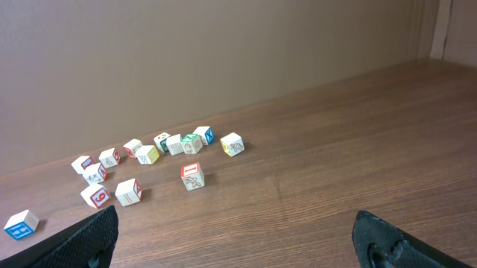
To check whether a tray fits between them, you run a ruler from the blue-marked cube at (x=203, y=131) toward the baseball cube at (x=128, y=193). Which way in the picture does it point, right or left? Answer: left
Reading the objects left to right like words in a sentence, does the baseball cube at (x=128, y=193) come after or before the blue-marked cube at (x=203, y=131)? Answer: before
